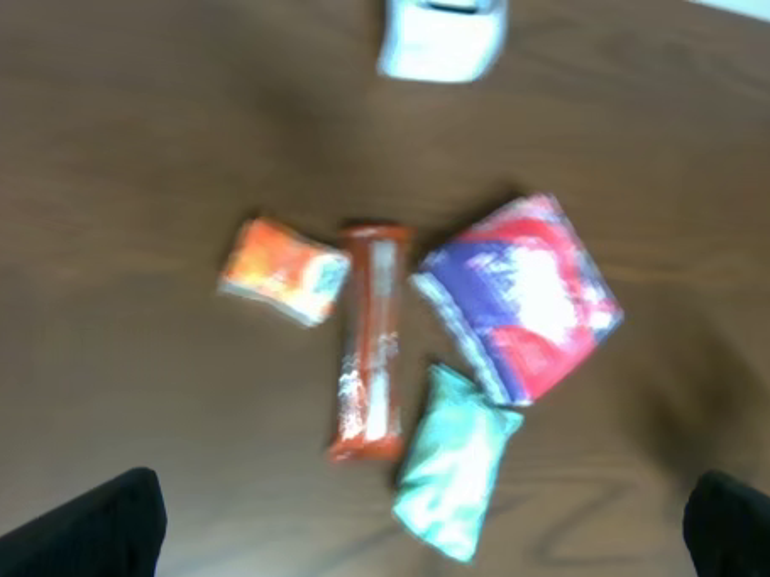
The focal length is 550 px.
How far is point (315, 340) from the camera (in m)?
0.41
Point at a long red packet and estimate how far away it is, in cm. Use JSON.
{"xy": [368, 434], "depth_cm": 39.2}
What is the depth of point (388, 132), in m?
0.47
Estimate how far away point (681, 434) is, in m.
0.52
